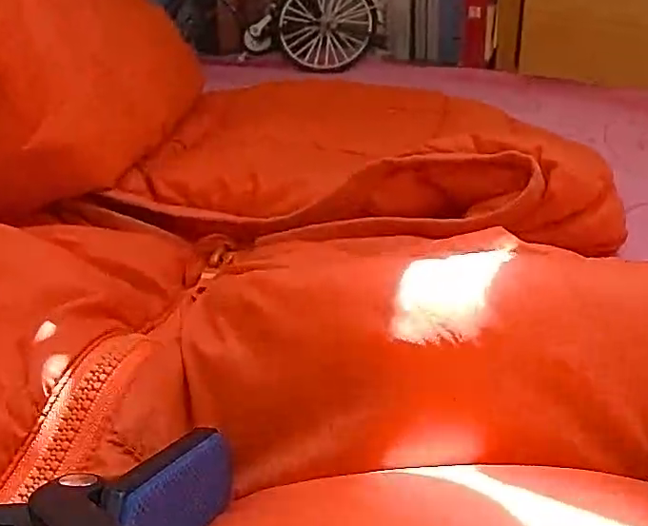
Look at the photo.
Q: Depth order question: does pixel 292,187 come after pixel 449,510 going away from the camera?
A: Yes
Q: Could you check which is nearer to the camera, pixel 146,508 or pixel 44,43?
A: Pixel 146,508
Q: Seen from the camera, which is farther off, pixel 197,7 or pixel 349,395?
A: Pixel 197,7
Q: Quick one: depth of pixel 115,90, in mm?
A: 268 millimetres
